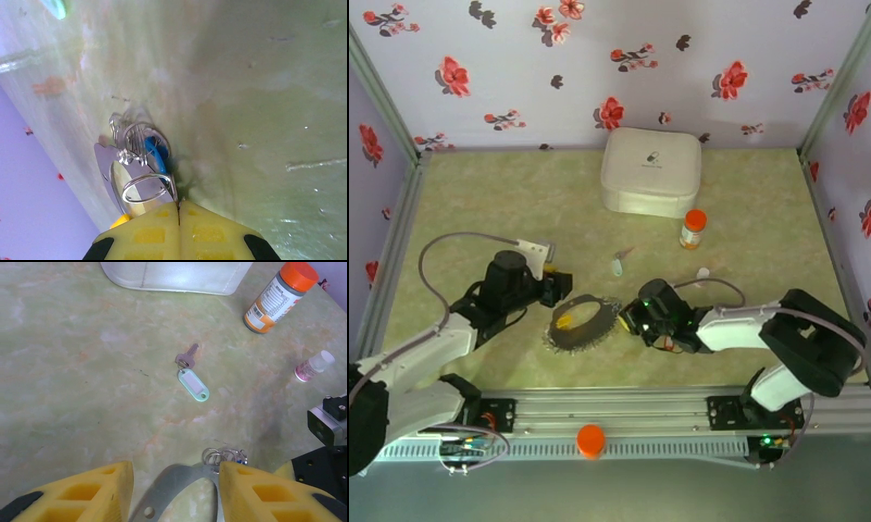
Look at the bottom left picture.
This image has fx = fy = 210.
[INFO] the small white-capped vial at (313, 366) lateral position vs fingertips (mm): right 210
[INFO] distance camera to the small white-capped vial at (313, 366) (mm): 325
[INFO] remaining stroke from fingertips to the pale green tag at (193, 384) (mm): 170
